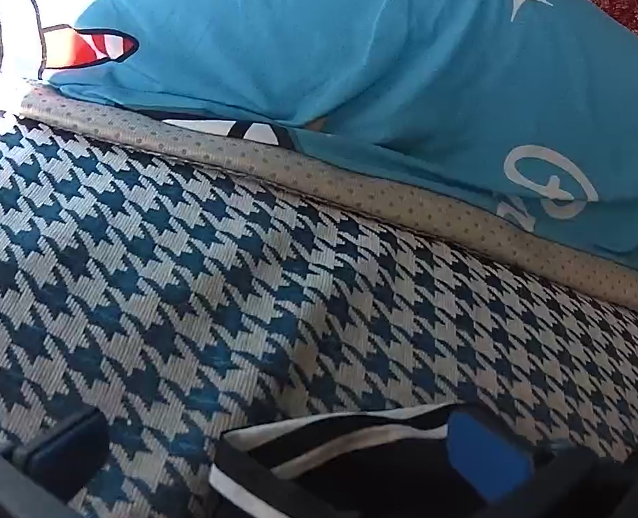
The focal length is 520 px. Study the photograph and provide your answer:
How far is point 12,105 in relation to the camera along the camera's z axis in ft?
0.858

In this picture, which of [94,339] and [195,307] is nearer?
[94,339]

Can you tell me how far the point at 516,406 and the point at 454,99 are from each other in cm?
18.5

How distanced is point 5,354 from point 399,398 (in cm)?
16.6

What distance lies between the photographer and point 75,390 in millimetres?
173

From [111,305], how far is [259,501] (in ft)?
0.356

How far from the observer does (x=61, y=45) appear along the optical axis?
28.6 centimetres

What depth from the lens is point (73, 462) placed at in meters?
0.104

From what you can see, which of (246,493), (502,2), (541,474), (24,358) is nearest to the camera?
(541,474)

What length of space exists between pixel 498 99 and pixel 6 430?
0.320m

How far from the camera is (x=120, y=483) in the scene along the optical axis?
0.157 m

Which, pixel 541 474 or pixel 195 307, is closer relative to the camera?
pixel 541 474

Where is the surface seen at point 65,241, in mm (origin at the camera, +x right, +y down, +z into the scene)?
(-112, -9, 212)

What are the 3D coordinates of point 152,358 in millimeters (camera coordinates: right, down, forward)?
(-65, 39, 195)

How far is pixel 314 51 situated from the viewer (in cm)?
30.0

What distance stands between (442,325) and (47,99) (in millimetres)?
256

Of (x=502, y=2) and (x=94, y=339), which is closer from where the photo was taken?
(x=94, y=339)

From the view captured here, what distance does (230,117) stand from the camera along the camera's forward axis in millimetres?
303

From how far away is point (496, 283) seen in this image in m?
0.308

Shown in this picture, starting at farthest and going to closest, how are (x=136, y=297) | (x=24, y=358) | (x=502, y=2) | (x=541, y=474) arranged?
(x=502, y=2)
(x=136, y=297)
(x=24, y=358)
(x=541, y=474)

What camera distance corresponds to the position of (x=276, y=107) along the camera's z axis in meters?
0.315

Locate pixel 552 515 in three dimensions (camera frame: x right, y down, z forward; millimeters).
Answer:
(39, 41, 71)

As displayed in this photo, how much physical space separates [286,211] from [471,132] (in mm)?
135
